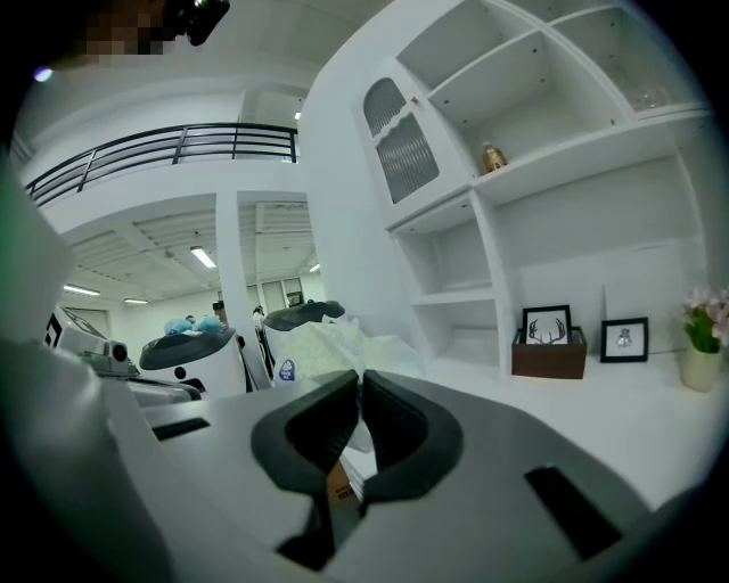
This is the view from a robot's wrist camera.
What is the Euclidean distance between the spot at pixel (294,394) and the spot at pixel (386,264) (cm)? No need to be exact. 94
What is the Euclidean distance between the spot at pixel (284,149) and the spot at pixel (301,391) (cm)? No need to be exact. 301
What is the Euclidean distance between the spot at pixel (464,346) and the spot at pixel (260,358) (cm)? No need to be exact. 163
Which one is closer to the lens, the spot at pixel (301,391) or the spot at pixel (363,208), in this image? spot at pixel (301,391)
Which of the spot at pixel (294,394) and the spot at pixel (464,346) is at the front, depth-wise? spot at pixel (294,394)
